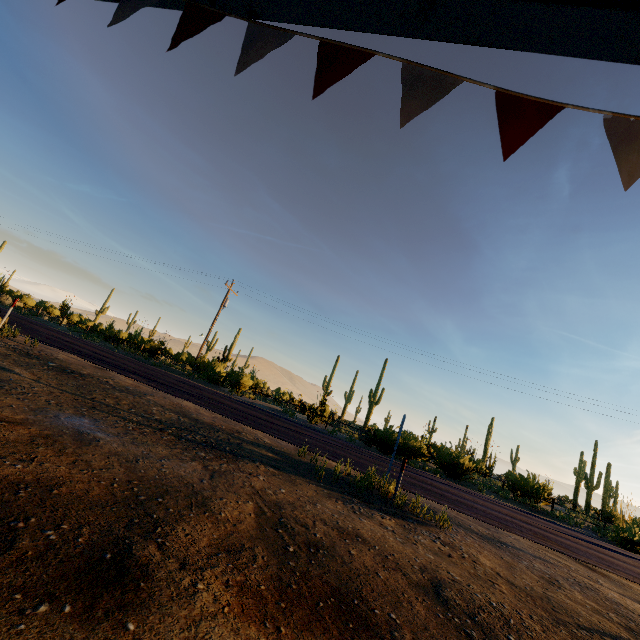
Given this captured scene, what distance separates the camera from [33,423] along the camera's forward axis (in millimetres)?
4145

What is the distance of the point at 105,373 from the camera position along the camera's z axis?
9.70m

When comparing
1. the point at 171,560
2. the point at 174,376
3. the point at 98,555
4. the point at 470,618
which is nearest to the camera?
the point at 98,555

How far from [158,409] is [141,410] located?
577mm

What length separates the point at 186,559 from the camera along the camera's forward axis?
8.24ft

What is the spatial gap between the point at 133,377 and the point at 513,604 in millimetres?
11120

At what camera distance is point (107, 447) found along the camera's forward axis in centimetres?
417

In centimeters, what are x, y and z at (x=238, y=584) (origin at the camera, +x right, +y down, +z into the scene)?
(-63, 203, 246)

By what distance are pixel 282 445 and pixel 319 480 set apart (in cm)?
239

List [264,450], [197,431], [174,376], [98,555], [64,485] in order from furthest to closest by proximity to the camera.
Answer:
[174,376]
[264,450]
[197,431]
[64,485]
[98,555]

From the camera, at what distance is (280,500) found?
4.53m

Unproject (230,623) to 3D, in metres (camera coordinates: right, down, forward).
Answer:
(-0.57, 1.93, 2.03)

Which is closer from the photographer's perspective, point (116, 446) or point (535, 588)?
point (116, 446)

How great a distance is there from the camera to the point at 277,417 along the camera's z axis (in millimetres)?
16094

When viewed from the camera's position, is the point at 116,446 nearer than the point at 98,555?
No

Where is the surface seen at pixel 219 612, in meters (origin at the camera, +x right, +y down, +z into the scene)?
(-0.66, 1.91, 2.09)

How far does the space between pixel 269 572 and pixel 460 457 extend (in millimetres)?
18520

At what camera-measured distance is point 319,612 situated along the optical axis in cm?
251

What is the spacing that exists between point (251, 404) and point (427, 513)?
45.8 ft

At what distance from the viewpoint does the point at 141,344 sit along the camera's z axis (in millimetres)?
24531

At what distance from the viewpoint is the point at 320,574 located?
10.0ft

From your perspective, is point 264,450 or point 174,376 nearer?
point 264,450

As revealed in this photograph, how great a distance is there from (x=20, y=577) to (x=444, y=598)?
12.4 feet
